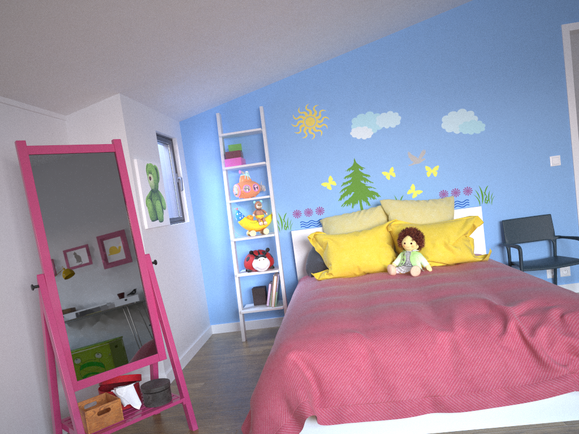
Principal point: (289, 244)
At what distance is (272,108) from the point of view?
416 centimetres

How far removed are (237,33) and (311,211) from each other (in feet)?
5.73

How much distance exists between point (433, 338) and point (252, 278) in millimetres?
2369

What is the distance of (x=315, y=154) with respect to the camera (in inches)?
164

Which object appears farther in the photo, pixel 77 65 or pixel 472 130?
pixel 472 130

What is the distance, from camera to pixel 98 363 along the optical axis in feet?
7.63

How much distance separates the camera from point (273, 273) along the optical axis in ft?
14.1

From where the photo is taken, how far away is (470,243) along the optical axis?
355 centimetres

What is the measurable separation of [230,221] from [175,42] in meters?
1.68

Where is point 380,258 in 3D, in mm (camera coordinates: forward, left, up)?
(3511, -636, -98)

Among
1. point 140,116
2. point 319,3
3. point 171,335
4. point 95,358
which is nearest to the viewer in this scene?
point 95,358

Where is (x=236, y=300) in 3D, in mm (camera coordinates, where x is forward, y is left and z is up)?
(4344, 464, -485)

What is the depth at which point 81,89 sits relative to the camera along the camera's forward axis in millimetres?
2757

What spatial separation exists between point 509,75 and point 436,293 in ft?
7.51

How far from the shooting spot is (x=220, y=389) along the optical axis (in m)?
3.01

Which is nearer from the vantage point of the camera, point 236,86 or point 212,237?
point 236,86

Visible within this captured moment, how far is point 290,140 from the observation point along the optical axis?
13.7 feet

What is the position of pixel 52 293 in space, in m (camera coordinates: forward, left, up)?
(2.22, 1.05, -0.22)

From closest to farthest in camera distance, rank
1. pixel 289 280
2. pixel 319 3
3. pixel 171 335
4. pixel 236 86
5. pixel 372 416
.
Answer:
pixel 372 416 < pixel 171 335 < pixel 319 3 < pixel 236 86 < pixel 289 280

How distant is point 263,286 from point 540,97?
2.68 metres

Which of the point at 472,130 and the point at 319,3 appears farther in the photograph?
the point at 472,130

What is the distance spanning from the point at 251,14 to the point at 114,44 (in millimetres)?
731

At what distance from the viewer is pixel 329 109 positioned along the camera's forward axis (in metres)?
4.12
